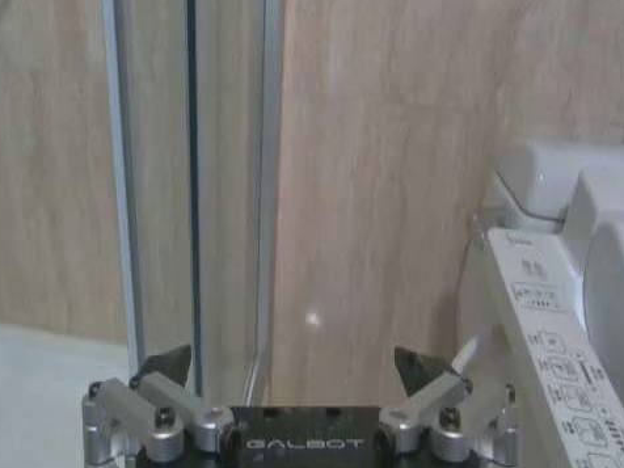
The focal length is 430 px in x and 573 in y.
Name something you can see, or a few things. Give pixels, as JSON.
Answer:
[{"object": "narrow white button panel", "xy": [568, 383]}]

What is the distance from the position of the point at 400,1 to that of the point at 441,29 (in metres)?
0.075

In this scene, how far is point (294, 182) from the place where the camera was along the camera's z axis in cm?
79.9

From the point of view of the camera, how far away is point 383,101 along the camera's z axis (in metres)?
0.745

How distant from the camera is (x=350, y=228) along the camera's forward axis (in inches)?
31.77

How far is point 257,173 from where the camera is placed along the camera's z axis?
30.43 inches

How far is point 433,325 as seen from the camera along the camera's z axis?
0.845 metres

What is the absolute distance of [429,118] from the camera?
732mm

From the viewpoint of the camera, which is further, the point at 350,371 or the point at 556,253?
the point at 350,371

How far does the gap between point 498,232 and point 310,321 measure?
0.405m

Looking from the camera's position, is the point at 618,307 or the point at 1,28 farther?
the point at 1,28

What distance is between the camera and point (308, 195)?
0.799 meters

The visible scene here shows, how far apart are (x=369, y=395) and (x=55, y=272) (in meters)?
0.663

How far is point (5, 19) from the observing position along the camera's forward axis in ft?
2.360

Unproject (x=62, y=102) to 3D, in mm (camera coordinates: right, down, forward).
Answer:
(-466, -183, 751)

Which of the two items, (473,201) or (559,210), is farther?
(473,201)

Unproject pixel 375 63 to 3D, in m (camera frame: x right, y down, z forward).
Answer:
(0.105, -0.219, 0.733)

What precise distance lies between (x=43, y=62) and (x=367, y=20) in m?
0.584
